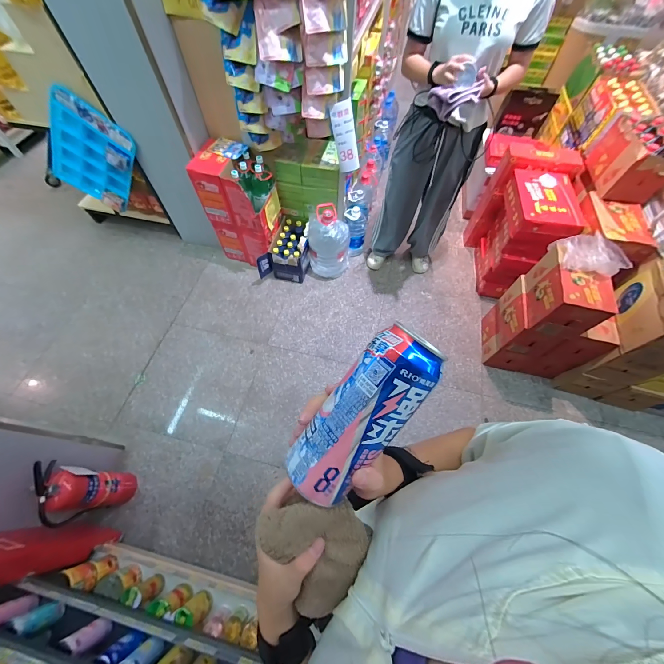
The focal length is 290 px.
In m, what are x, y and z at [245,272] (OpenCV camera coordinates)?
(-0.588, -0.407, 1.964)

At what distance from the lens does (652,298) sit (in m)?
1.23

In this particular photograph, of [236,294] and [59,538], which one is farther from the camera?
[236,294]

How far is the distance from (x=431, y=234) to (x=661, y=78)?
157.3 cm

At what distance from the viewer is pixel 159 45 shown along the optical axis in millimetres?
1175

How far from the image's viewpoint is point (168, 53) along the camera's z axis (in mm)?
1226

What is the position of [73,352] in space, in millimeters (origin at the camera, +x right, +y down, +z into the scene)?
(-1505, 120, 1677)

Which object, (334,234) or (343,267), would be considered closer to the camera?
(334,234)

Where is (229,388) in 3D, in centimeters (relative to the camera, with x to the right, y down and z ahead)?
(-55.9, 30.8, 156.8)

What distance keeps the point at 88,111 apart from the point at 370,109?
1.85 m

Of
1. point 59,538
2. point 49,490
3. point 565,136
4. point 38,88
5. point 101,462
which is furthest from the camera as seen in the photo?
point 565,136

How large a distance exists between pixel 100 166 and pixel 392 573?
225.4 cm

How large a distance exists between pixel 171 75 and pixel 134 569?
2.03 m

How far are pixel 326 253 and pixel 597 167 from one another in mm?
1531

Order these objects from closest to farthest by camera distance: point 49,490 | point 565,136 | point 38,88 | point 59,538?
point 49,490 → point 59,538 → point 38,88 → point 565,136

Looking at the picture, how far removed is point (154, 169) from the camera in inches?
66.43

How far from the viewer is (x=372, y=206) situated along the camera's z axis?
231.6 cm

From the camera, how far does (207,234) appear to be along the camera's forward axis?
2.05 meters

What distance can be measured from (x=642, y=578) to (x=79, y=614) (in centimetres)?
130.0

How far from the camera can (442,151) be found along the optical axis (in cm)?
132.6

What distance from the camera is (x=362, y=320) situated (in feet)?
5.93

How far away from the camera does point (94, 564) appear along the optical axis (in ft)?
3.42

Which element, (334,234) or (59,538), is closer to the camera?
(59,538)
